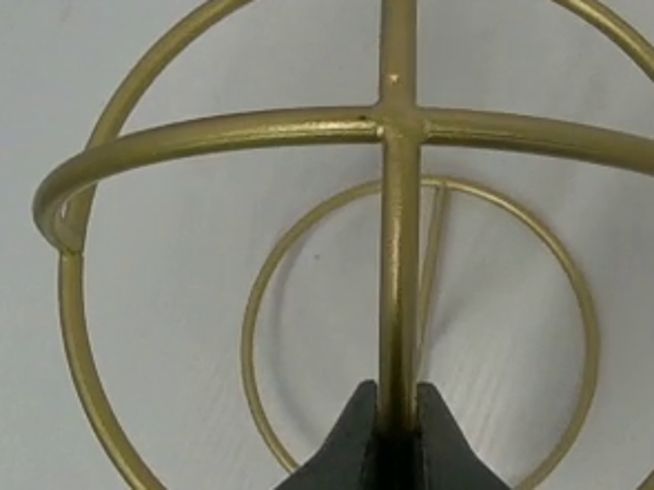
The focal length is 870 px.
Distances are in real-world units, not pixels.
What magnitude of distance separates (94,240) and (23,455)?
105 millimetres

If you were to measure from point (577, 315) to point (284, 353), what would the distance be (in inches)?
4.99

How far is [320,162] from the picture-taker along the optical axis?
38.7 cm

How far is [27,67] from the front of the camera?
43.0 cm

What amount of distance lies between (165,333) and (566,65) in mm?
211

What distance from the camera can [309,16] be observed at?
0.396m

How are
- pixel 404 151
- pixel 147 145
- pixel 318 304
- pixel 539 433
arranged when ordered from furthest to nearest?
pixel 318 304, pixel 539 433, pixel 147 145, pixel 404 151

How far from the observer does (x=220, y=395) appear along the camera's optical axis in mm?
387

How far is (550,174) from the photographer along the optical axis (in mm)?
359

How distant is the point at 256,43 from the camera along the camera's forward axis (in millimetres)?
401

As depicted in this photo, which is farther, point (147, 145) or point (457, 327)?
point (457, 327)

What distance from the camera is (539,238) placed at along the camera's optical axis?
0.357m

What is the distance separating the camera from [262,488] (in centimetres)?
37.7

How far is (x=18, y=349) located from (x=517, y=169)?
0.243 meters

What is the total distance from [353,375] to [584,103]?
151 mm

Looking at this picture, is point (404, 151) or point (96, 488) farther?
point (96, 488)

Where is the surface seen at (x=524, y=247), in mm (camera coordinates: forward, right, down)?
(359, 83, 1)

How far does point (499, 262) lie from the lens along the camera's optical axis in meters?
0.361

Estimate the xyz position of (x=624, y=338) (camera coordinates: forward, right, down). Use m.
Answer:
(0.344, 0.122, 0.038)

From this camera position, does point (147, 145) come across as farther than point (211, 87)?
No

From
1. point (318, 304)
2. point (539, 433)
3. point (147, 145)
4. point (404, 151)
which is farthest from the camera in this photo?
point (318, 304)

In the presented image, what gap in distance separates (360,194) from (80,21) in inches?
6.31

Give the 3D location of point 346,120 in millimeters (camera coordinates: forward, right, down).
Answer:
(132, 3, -18)
